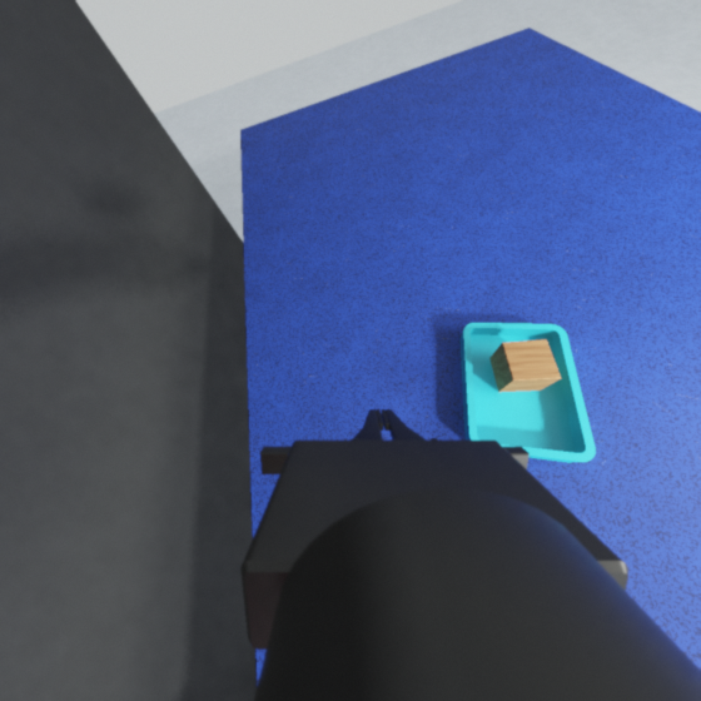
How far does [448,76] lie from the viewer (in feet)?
2.017

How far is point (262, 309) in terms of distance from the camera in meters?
0.400

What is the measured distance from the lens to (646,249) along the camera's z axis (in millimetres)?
325

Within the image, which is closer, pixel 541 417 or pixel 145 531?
pixel 541 417

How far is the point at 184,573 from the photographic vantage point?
381 mm

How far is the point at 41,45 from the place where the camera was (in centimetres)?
39.4

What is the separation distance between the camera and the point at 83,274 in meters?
0.358

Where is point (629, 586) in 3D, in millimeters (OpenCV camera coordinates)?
(227, 192, 202)

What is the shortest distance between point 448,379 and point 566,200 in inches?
13.87

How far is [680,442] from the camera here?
0.235 meters

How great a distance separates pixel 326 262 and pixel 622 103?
623 millimetres

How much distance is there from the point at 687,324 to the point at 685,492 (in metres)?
0.183

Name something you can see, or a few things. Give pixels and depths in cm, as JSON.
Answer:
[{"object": "tray", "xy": [525, 409], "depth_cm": 26.8}, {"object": "block", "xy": [523, 366], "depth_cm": 24.6}]

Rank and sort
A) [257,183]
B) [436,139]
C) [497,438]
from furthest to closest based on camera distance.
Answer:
[257,183], [436,139], [497,438]

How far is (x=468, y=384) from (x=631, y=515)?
16.9 centimetres

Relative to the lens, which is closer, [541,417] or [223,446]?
[541,417]

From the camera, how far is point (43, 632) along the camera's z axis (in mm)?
232

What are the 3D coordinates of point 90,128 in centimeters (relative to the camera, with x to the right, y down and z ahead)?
(-46.1, -39.4, 44.1)
